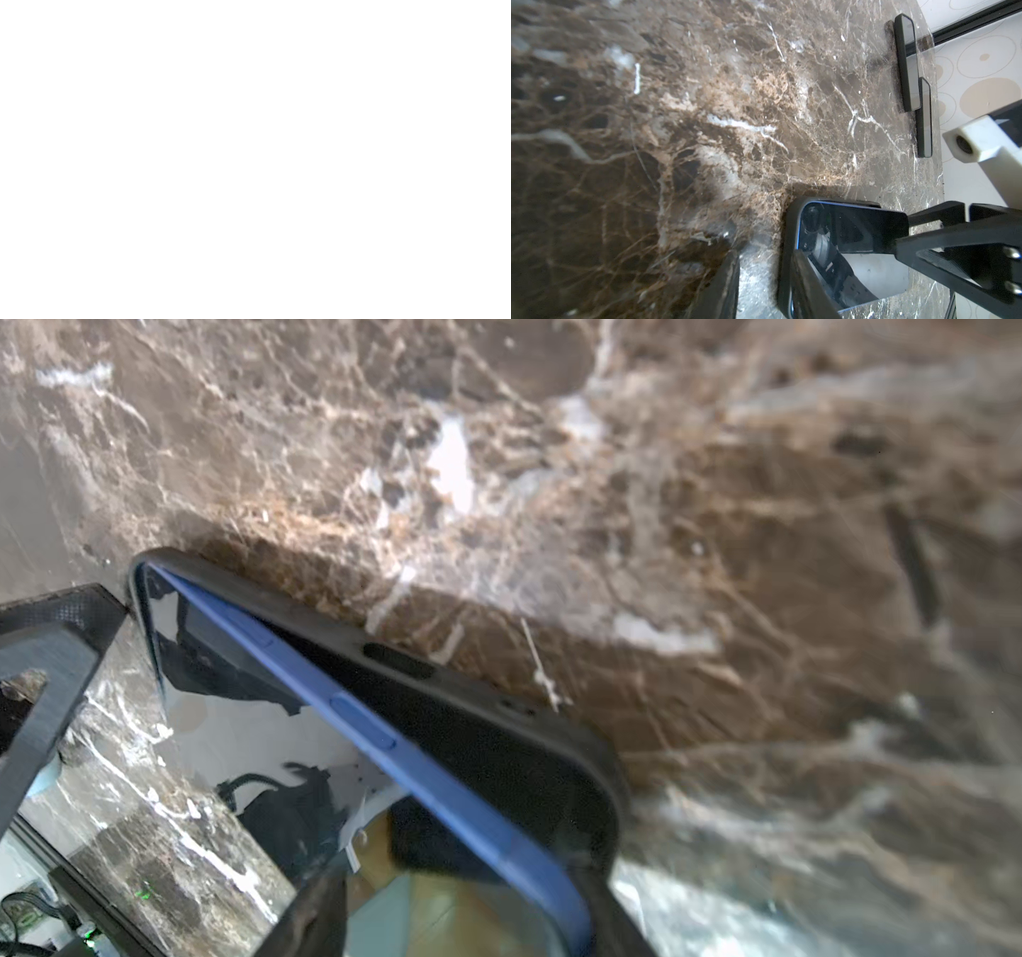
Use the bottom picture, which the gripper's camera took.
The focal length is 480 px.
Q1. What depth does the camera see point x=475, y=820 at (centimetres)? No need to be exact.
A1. 8 cm

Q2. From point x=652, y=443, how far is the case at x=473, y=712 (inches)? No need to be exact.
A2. 2 in

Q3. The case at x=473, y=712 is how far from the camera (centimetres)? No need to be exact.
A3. 9 cm

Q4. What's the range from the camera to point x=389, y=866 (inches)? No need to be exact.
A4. 4 in

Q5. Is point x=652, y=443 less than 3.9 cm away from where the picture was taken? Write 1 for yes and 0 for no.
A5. 0

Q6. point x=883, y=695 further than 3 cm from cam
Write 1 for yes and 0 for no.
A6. 1

